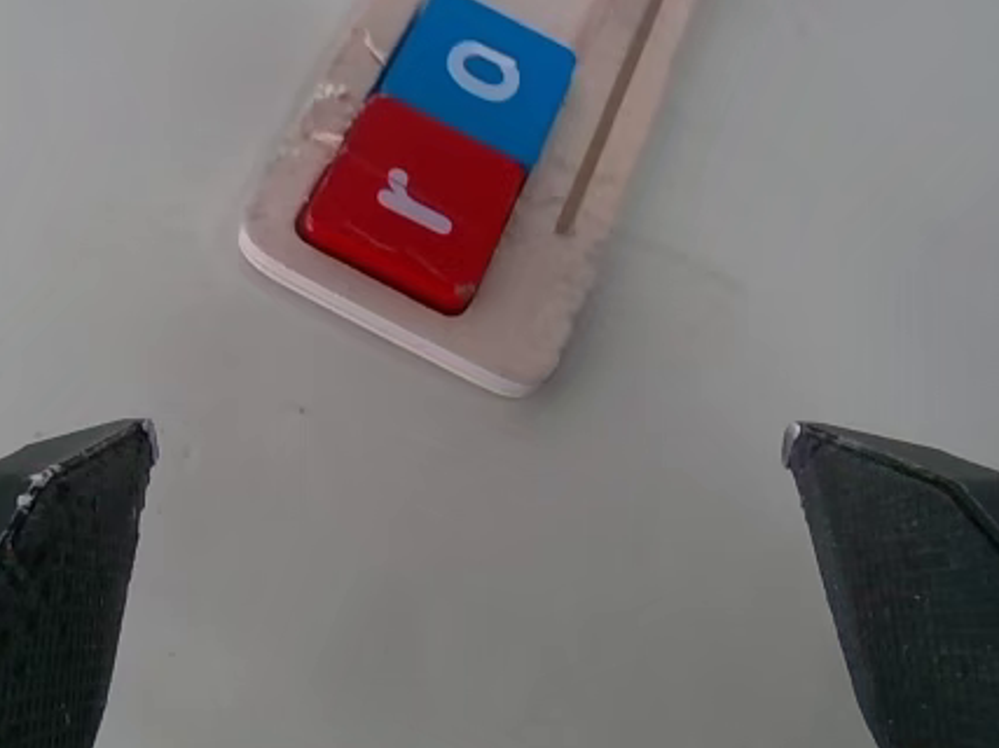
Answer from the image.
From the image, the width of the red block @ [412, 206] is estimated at 32 mm.
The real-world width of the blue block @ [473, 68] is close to 33 mm.
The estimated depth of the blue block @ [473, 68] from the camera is 178 mm.
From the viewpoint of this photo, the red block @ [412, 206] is 163 mm away.
